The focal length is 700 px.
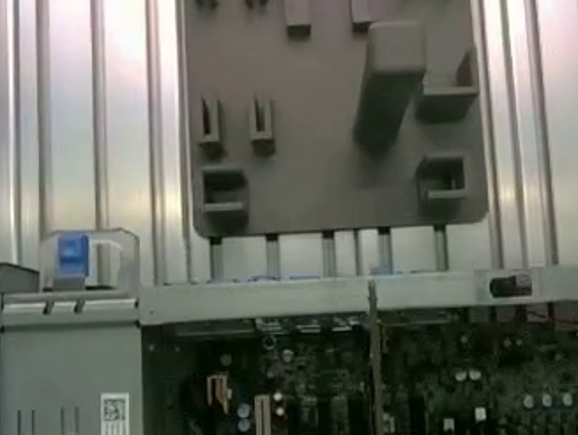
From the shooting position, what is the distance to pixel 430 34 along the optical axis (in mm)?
517

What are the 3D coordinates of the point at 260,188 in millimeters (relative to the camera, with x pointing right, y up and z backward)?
(-19, 20, -501)

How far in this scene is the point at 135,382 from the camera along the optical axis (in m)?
0.32

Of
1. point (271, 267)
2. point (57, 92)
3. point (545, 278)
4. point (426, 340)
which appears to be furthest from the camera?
point (57, 92)

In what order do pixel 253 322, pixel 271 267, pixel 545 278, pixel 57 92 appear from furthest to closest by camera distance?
1. pixel 57 92
2. pixel 271 267
3. pixel 253 322
4. pixel 545 278

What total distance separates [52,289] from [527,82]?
1.185 ft

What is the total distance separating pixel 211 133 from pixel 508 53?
226 millimetres

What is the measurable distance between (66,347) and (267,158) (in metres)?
0.22

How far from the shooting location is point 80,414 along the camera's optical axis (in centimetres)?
32.1

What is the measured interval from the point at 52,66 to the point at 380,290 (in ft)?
1.09

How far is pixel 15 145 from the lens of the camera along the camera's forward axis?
1.710 feet

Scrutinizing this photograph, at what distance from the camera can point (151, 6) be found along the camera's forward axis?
538mm

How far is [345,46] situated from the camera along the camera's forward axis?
1.697 feet

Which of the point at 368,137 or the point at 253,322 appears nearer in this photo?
the point at 253,322

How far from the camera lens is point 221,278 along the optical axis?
1.625ft

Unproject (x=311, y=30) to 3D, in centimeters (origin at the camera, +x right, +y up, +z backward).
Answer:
(1.8, 13.3, -52.0)

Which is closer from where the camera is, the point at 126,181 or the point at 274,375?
the point at 274,375

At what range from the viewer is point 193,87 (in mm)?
518

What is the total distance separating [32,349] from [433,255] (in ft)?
0.91

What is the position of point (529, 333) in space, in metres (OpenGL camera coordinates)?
(0.162, -0.078, -0.458)

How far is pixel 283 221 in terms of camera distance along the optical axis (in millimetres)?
496

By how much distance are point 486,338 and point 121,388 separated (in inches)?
9.82

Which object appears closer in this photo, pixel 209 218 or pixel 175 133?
pixel 209 218
